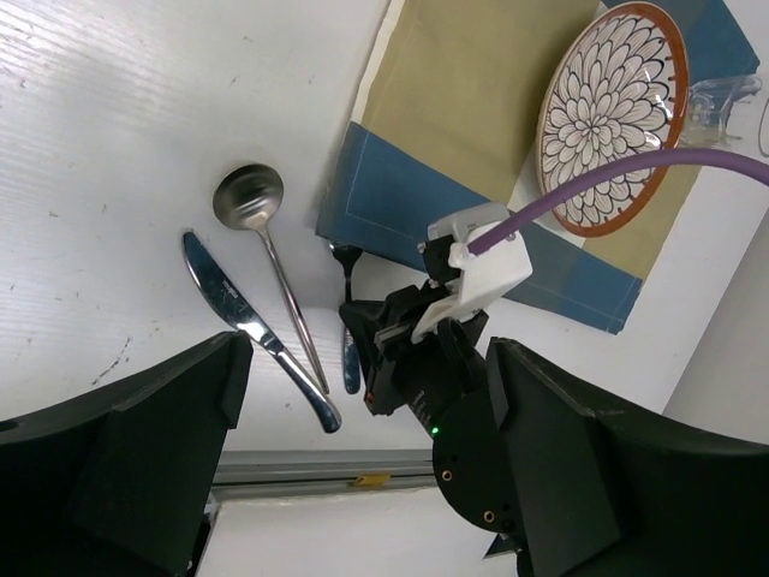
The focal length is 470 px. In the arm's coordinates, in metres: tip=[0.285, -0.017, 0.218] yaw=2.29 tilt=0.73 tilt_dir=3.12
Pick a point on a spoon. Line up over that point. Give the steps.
Spoon: at (249, 195)
Going straight down, the gripper lands at: (220, 224)
Offset right in the image ~ 0.018 m
Offset up in the image ~ 0.019 m
Image right, in the arm's axes = (cos(yaw), sin(yaw)) = (cos(2.29), sin(2.29)) = (-0.659, 0.752)
Image up, in the arm's axes = (-sin(yaw), cos(yaw)) = (-0.752, -0.659)
Move = offset right * image right + offset up * image up = 0.018 * (-0.659, 0.752) + 0.019 * (-0.752, -0.659) = (-0.026, 0.001) m
Goal = tip + move = (0.285, -0.017) + (-0.026, 0.001) = (0.259, -0.016) m
Length of the move = sqrt((-0.026)**2 + 0.001**2) = 0.026 m
Already lined up (within 0.02 m)? 0.026 >= 0.02, so no
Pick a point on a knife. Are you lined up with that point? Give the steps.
Knife: at (225, 299)
Going straight down, the gripper lands at: (220, 224)
Offset right in the image ~ 0.000 m
Offset up in the image ~ -0.057 m
Image right, in the arm's axes = (cos(yaw), sin(yaw)) = (cos(2.29), sin(2.29)) = (-0.659, 0.752)
Image up, in the arm's axes = (-sin(yaw), cos(yaw)) = (-0.752, -0.659)
Move = offset right * image right + offset up * image up = 0.000 * (-0.659, 0.752) + (-0.057) * (-0.752, -0.659) = (0.043, 0.038) m
Goal = tip + move = (0.285, -0.017) + (0.043, 0.038) = (0.328, 0.021) m
Length of the move = sqrt(0.043**2 + 0.038**2) = 0.057 m
Lined up (within 0.02 m)? 0.057 >= 0.02, so no
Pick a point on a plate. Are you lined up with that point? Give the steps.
Plate: at (618, 93)
Going straight down, the gripper lands at: (220, 224)
Offset right in the image ~ 0.386 m
Offset up in the image ~ 0.089 m
Image right, in the arm's axes = (cos(yaw), sin(yaw)) = (cos(2.29), sin(2.29)) = (-0.659, 0.752)
Image up, in the arm's axes = (-sin(yaw), cos(yaw)) = (-0.752, -0.659)
Move = offset right * image right + offset up * image up = 0.386 * (-0.659, 0.752) + 0.089 * (-0.752, -0.659) = (-0.321, 0.232) m
Goal = tip + move = (0.285, -0.017) + (-0.321, 0.232) = (-0.036, 0.215) m
Length of the move = sqrt((-0.321)**2 + 0.232**2) = 0.396 m
Lined up (within 0.02 m)? 0.396 >= 0.02, so no
